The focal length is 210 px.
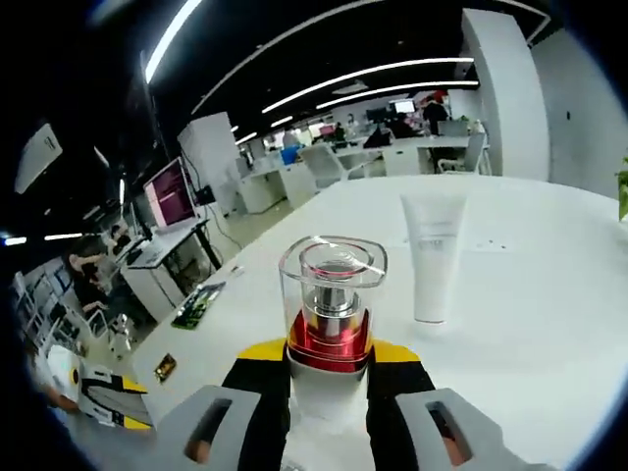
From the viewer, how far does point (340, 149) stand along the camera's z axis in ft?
9.42

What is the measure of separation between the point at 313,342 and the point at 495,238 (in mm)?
466

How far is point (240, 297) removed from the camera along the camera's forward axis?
1.362ft

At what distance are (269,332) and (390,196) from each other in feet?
1.95

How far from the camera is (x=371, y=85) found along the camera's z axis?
404.9cm

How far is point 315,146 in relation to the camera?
1725 millimetres

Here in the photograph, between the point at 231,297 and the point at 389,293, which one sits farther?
the point at 231,297

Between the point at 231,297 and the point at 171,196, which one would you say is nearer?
the point at 231,297

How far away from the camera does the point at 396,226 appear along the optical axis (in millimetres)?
510

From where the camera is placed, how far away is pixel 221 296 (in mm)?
434

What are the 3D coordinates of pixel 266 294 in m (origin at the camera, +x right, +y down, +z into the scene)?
(-0.124, 0.100, 0.406)

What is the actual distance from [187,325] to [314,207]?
605 mm

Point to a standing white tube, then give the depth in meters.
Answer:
(434, 257), 0.172 meters

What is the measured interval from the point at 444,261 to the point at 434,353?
13.1 centimetres

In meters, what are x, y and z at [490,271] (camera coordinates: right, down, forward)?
(0.291, 0.045, 0.287)

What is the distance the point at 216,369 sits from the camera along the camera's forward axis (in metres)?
0.26

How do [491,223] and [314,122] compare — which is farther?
[314,122]

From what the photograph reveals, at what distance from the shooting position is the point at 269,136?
16.527ft
